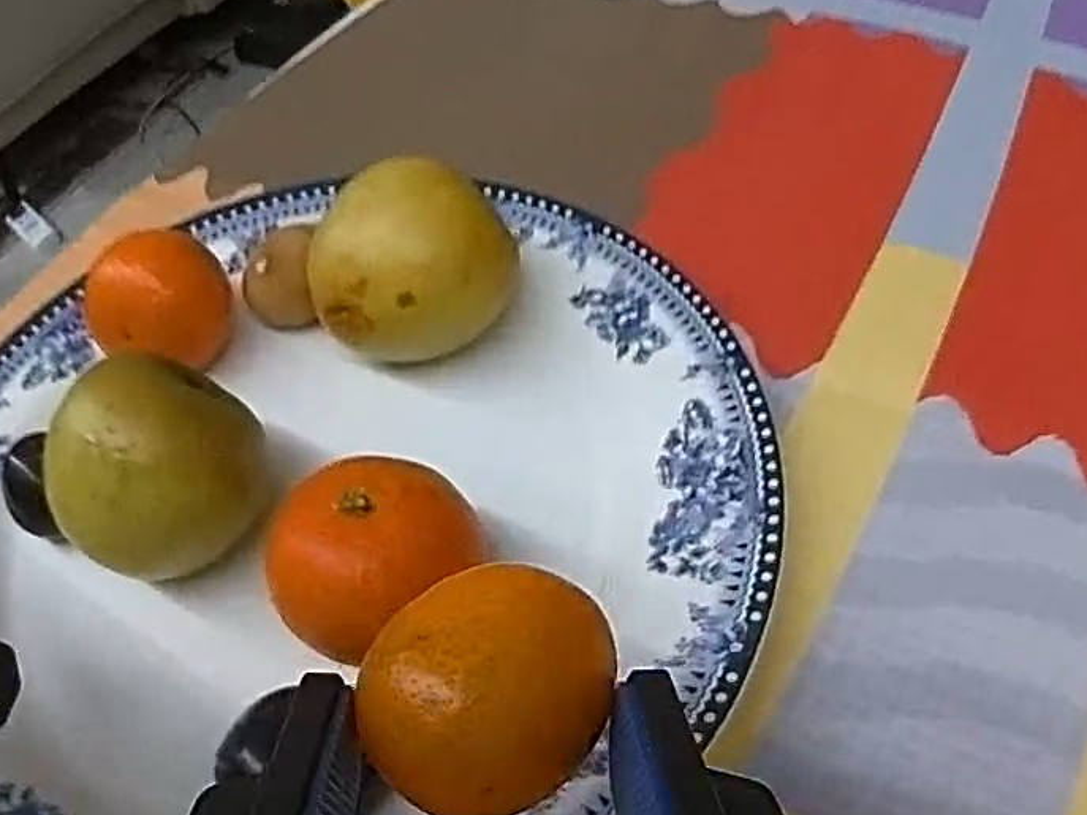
Prompt: Is the small orange near column 481, row 693 more than 6.7 centimetres wide, edge to edge?
Response: No.

Prompt: Tell me how far it is between the small orange near column 481, row 693 and the small brown fruit near column 279, row 266.
Response: 15.8 centimetres.

Prompt: The blue-and-white plate near column 605, row 429 is how far from the camera?
Response: 21.2 centimetres.

Prompt: Of the small brown fruit near column 279, row 266 and the small orange near column 481, row 693, which is a longer way from the camera?
Response: The small brown fruit.

